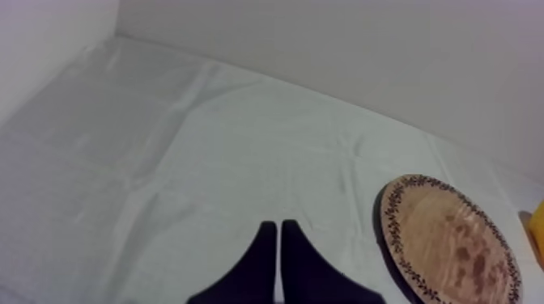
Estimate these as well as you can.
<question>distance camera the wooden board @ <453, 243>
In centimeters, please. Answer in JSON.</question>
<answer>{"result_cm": 36.8}</answer>
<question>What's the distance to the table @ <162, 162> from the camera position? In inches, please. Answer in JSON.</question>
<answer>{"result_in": 14.7}</answer>
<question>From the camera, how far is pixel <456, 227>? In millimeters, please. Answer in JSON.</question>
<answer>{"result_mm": 394}</answer>
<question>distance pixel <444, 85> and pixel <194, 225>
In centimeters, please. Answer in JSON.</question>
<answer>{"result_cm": 54.7}</answer>
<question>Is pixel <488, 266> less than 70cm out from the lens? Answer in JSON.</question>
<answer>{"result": true}</answer>
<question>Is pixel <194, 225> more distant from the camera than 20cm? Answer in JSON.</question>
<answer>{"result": true}</answer>
